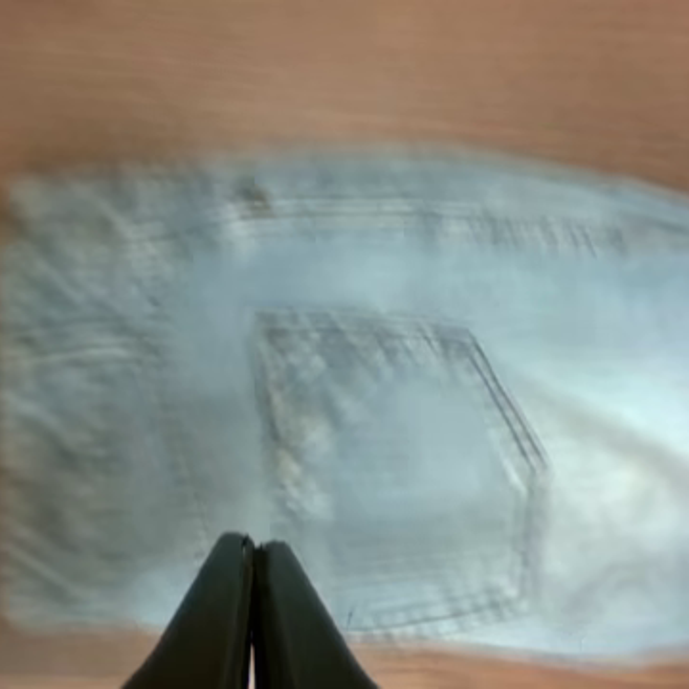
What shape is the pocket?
It is roughly a five-sided patch with some angled corners.
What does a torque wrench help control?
How tightly a bolt is turned
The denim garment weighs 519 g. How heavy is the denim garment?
519 g
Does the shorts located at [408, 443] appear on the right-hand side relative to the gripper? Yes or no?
yes
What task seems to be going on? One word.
Folding
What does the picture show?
A blurry wrist-camera view shows a dark two-fingered gripper over a light blue denim garment with a pocket, lying on a brown wooden surface.
